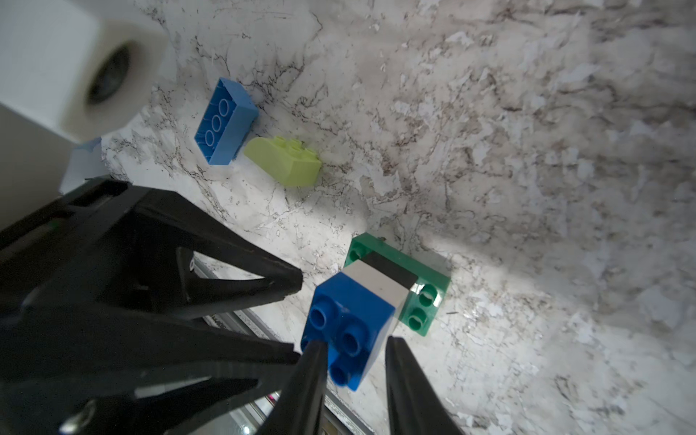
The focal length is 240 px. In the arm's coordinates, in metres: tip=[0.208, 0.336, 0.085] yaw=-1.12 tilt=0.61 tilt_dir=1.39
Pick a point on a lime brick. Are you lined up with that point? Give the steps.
Lime brick: pixel (287, 165)
Spot straight below the gripper: (351, 355)
Error right in the image ≈ -0.077 m
Error up in the image ≈ 0.074 m
Image right, in the arm's axes = (cos(yaw), sin(yaw)) = (cos(-1.12), sin(-1.12)) = (0.436, -0.900)
Image up, in the arm's axes = (-sin(yaw), cos(yaw)) = (0.900, 0.436)
Move = error right · image right + error up · image up = -0.077 · (0.436, -0.900) + 0.074 · (0.900, 0.436) = (0.033, 0.102) m
Target = tip + move = (0.208, 0.336) + (0.033, 0.102) = (0.241, 0.438) m
Distance to move = √(0.033² + 0.102²) = 0.107 m
Lined up (within 0.02 m)? 0.107 ≥ 0.02, so no
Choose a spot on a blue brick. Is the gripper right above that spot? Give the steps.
Blue brick: pixel (350, 312)
Spot straight below the gripper: (351, 355)
Error right in the image ≈ 0.001 m
Error up in the image ≈ 0.017 m
Image right, in the arm's axes = (cos(yaw), sin(yaw)) = (cos(-1.12), sin(-1.12)) = (0.436, -0.900)
Image up, in the arm's axes = (-sin(yaw), cos(yaw)) = (0.900, 0.436)
Move = error right · image right + error up · image up = 0.001 · (0.436, -0.900) + 0.017 · (0.900, 0.436) = (0.016, 0.007) m
Target = tip + move = (0.208, 0.336) + (0.016, 0.007) = (0.224, 0.343) m
Distance to move = √(0.016² + 0.007²) = 0.017 m
Lined up (within 0.02 m)? 0.017 < 0.02, so yes
